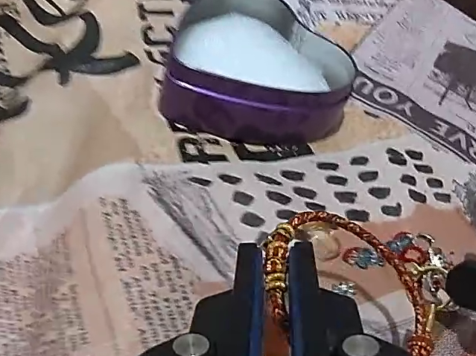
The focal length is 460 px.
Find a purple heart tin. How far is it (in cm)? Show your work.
Location: (238, 111)
Edge pixels: (172, 44), (349, 96)
Size in the image = √((349 - 172)² + (96 - 44)²) = 184 px
Real size ≈ 9.1 cm
Depth = focal length · real size / size in the image = 460 · 9.1 / 184 = 22.8 cm
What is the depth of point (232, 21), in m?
0.257
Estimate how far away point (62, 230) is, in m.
0.165
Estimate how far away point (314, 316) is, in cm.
9.1
